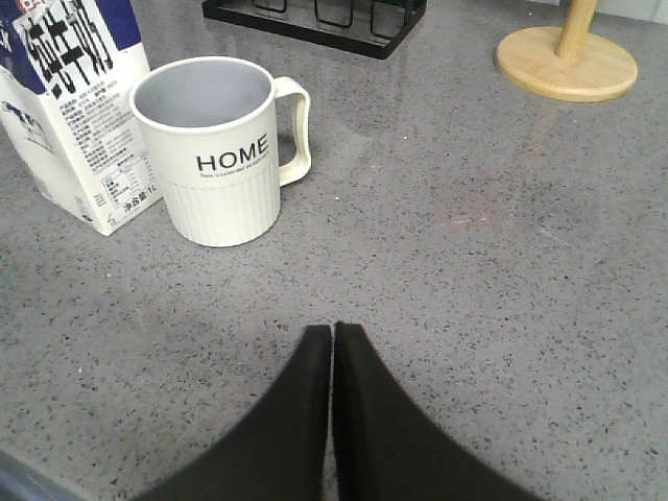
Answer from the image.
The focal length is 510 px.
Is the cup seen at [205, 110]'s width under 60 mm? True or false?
false

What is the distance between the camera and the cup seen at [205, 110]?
347 mm

